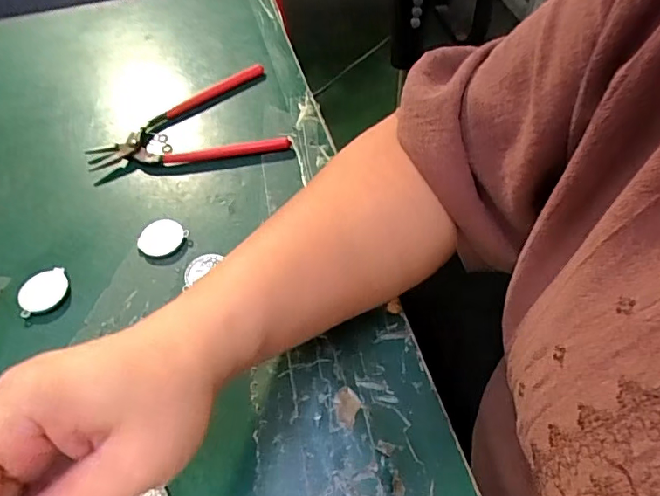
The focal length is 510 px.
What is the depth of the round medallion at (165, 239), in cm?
34.6
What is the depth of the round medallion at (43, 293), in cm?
32.3
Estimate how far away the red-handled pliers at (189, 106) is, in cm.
43.0
